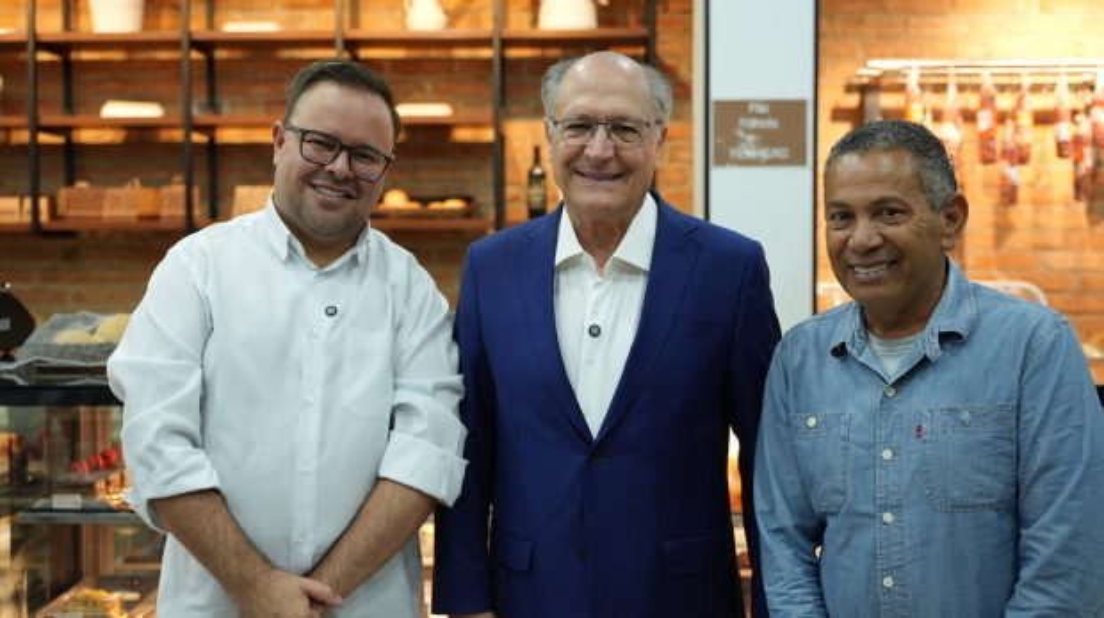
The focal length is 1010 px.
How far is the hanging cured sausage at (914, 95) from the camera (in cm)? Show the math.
Opposite edges: (916, 66), (913, 121)
Actual size ≈ 25.5 cm
Apparent size = √((916 - 913)² + (121 - 66)²) = 55 px
Depth = focal length × actual size / apparent size = 1010 × 25.5 / 55 = 468.3 cm
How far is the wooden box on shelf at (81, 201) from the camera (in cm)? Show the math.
Opposite edges: (56, 198), (104, 198)
Actual size ≈ 22.8 cm
Apparent size = 104 - 56 = 48 px
Depth = focal length × actual size / apparent size = 1010 × 22.8 / 48 = 479.8 cm
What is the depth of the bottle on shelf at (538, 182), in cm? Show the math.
Opposite edges: (537, 145), (537, 217)
Actual size ≈ 35.0 cm
Apparent size = 217 - 145 = 72 px
Depth = focal length × actual size / apparent size = 1010 × 35.0 / 72 = 491.0 cm
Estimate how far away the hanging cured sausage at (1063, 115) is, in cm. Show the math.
Opposite edges: (1060, 74), (1065, 158)
Actual size ≈ 39.2 cm
Apparent size = √((1065 - 1060)² + (158 - 74)²) = 84 px
Depth = focal length × actual size / apparent size = 1010 × 39.2 / 84 = 471.3 cm
